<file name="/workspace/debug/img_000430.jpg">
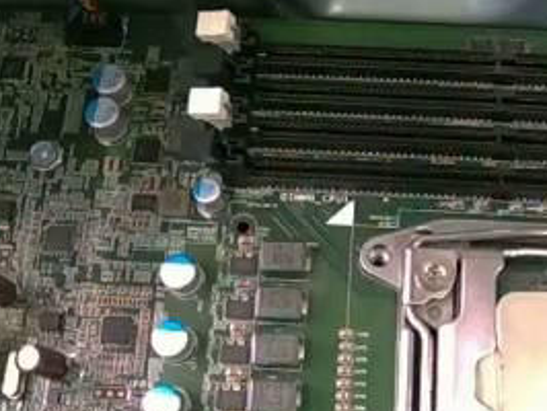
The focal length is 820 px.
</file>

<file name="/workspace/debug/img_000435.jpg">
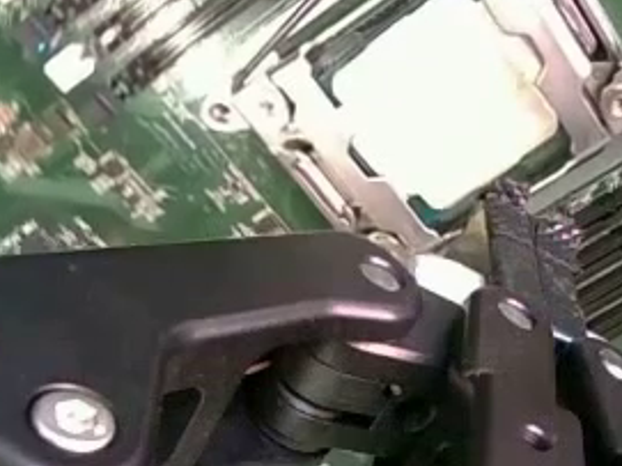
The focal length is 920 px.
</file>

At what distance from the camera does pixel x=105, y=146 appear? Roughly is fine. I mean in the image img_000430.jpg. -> Looks like 203 mm.
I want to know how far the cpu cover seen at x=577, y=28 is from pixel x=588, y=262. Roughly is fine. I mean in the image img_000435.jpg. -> Around 63 mm.
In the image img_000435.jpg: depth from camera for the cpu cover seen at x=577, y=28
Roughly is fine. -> Approximately 204 mm.
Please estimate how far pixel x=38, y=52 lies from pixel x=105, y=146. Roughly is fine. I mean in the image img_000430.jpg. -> Estimated: 33 mm.
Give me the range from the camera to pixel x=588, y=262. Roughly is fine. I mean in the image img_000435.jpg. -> I'd estimate 233 mm.
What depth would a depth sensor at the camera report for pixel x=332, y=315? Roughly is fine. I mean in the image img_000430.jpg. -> Pixel x=332, y=315 sits about 184 mm away.
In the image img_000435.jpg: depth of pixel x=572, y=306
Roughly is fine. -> Looks like 133 mm.
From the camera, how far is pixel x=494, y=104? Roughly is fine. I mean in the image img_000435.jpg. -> 211 mm from the camera.
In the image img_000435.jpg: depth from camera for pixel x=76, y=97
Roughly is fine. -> 235 mm, roughly.
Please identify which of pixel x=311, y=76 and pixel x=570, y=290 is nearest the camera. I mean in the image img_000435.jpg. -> Pixel x=570, y=290 is nearer the lens.
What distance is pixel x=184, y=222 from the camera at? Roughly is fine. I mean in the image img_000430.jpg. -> I'd estimate 195 mm.
